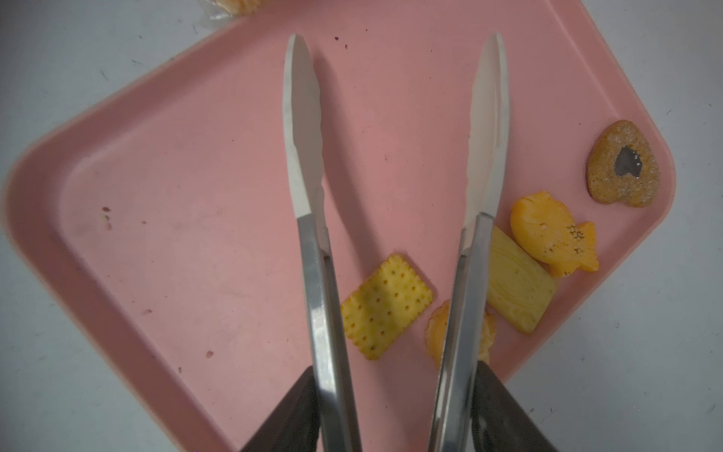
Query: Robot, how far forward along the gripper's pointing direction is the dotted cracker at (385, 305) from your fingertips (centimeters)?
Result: 6.8
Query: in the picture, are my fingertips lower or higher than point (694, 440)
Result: Higher
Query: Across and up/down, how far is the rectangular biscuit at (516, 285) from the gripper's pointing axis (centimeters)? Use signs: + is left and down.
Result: -9.4, 2.1
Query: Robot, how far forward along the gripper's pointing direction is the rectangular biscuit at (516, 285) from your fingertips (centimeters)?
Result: 8.2
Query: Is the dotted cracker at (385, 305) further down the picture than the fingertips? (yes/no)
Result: No
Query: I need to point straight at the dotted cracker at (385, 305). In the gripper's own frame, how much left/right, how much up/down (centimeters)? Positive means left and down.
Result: -0.2, 2.6
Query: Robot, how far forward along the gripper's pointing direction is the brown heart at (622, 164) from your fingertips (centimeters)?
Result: 15.0
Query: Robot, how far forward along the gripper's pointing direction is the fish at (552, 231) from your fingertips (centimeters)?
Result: 10.0
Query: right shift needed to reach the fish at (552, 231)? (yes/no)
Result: Yes
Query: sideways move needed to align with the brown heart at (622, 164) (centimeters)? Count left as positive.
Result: -19.9
